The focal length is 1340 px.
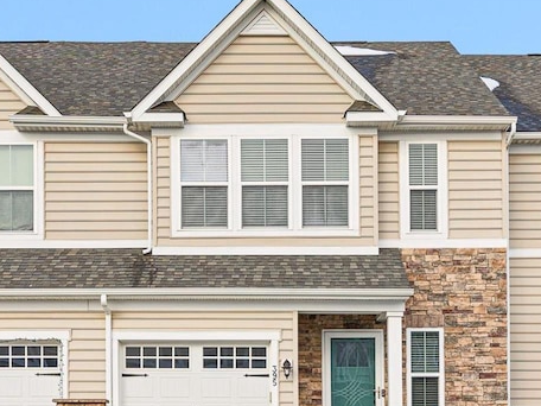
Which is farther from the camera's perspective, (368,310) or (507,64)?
(507,64)

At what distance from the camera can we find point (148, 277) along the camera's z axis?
22.1 m

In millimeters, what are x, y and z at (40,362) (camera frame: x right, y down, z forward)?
(-3808, 2647, 22144)

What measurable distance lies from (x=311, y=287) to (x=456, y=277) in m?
2.99

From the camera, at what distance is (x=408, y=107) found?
23.6 metres

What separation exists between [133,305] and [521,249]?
7.22 meters

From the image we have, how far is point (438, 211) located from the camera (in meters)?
23.3

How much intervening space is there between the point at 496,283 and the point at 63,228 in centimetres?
759

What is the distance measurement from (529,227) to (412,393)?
3.86m

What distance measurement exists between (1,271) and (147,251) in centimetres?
249

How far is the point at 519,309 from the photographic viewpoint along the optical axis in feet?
79.1

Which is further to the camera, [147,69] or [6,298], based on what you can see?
[147,69]

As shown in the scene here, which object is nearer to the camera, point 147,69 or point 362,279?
point 362,279

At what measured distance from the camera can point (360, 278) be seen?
21821mm

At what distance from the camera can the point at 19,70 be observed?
80.9 ft

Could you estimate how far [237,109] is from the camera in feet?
75.3

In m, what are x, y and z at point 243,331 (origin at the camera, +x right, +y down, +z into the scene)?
(-0.44, 2.11, 21.89)

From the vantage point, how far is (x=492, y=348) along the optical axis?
908 inches

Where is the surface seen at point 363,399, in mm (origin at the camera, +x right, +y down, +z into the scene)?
(1604, 3381, 23013)

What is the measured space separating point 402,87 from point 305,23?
2.76 meters

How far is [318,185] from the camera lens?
22.9m
